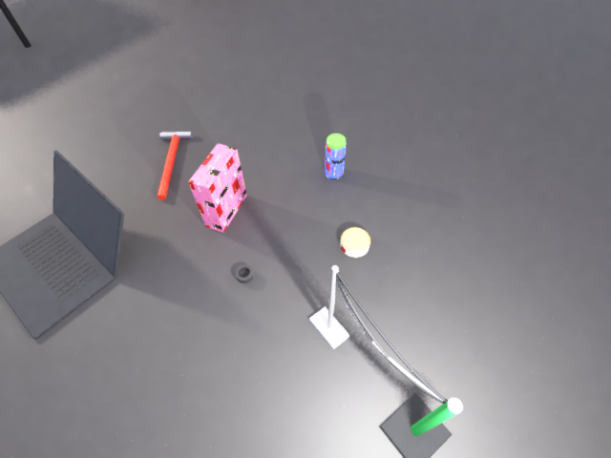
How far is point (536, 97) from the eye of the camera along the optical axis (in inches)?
58.77

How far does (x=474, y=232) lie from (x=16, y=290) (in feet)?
4.25

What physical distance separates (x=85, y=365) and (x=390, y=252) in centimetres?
84.2

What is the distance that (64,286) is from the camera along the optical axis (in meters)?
1.03

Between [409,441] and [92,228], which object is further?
[92,228]

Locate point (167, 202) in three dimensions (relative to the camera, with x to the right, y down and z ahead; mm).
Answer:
(-441, -84, 1210)

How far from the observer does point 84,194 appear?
40.52 inches

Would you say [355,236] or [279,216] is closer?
[355,236]

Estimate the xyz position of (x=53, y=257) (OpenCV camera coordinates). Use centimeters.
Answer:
(-72.0, 8.1, 108.4)

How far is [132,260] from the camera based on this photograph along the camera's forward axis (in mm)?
1089

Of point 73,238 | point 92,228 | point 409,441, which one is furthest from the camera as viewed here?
point 73,238

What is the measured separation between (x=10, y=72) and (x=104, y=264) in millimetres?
1209

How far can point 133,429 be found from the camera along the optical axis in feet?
2.74

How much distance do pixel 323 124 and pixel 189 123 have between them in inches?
19.90

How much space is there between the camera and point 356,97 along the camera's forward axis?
1.51 metres

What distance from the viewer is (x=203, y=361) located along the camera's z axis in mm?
920

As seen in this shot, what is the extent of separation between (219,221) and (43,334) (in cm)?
52.4

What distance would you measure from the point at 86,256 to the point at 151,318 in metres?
0.29

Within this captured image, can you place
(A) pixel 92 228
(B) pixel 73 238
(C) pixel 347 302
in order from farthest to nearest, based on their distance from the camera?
1. (B) pixel 73 238
2. (A) pixel 92 228
3. (C) pixel 347 302

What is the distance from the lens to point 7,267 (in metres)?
1.07

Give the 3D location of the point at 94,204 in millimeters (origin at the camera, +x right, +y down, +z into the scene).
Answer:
(-561, -65, 1008)

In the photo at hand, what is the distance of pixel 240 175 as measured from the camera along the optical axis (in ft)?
3.70
